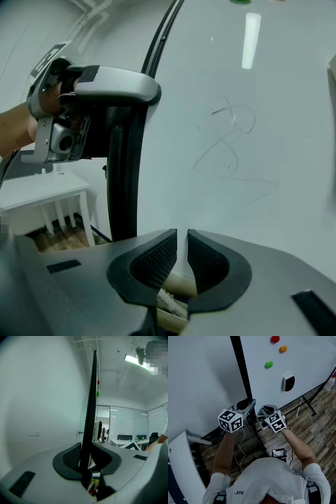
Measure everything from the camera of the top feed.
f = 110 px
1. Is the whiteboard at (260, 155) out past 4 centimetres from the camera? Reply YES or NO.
YES.
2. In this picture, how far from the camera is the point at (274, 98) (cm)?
Somewhere near 6.6 centimetres.
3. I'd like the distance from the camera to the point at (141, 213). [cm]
Roughly 11.7 centimetres from the viewpoint.
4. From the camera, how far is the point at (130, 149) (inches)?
About 4.6 inches from the camera.
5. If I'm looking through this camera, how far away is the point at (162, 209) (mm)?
I'd say 109 millimetres.
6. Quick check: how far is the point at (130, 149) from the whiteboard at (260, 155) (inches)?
Around 5.0 inches, point to point.
